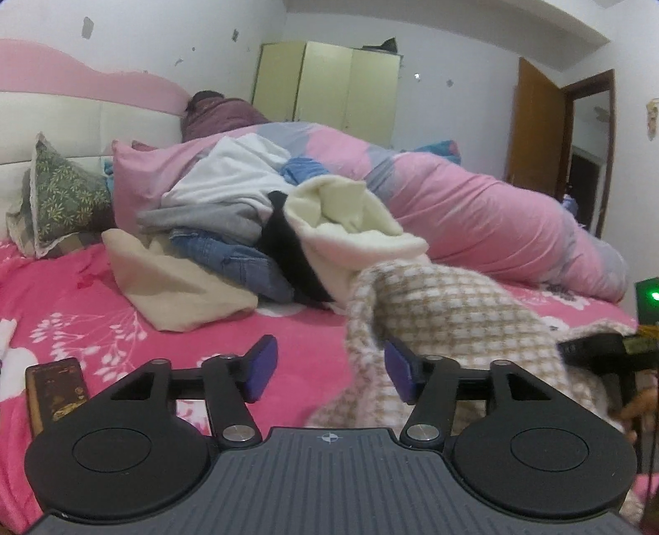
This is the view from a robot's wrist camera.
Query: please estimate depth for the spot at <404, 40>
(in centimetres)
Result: 214.4 centimetres
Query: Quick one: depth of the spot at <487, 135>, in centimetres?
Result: 227.1 centimetres
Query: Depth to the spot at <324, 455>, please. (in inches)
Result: 2.2 inches
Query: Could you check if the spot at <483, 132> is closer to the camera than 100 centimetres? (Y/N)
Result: N
